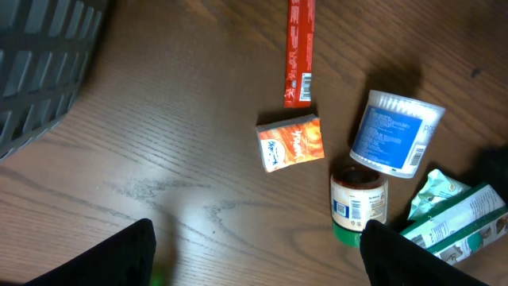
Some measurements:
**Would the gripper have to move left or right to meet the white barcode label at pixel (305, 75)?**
The side of the gripper that the white barcode label at pixel (305, 75) is on is the right.

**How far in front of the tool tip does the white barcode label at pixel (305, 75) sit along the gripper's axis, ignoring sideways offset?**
Measured along the approach axis, the fingertips are short of the white barcode label at pixel (305, 75) by 0.230 meters.

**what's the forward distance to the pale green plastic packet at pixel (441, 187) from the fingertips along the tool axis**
The forward distance from the fingertips along the approach axis to the pale green plastic packet at pixel (441, 187) is 0.228 meters.

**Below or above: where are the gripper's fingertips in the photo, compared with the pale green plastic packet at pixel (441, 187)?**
The gripper's fingertips appear below the pale green plastic packet at pixel (441, 187) in the photo.

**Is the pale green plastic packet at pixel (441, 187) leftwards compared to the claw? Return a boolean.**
False

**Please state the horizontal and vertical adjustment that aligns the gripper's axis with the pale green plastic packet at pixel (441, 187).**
In the tool frame, pointing the fingers straight at the pale green plastic packet at pixel (441, 187) calls for a shift of 0.264 meters to the right and 0.145 meters down.

